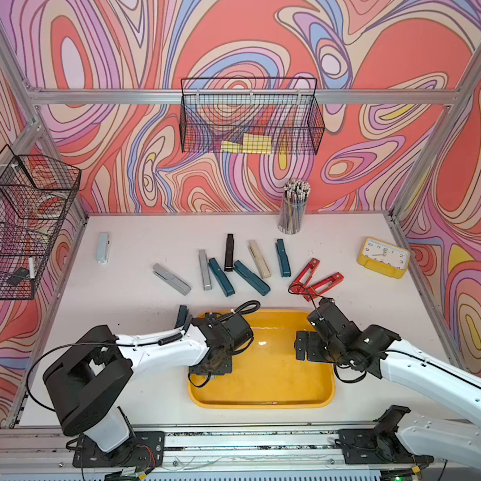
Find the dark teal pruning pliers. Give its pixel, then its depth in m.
(182, 315), 0.939 m
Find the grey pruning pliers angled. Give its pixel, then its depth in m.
(160, 270), 1.048 m
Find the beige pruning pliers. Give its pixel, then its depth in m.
(263, 268), 1.044 m
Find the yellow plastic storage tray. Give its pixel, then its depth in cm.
(268, 374), 85.1 cm
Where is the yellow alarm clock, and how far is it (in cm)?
(380, 256), 107.2 cm
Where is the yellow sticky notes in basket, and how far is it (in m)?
(251, 143), 0.934 m
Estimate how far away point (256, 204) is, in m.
1.250
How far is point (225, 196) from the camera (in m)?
1.223
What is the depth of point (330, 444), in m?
0.771
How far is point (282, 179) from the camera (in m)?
1.164
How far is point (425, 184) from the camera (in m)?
1.105
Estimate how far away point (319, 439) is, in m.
0.781
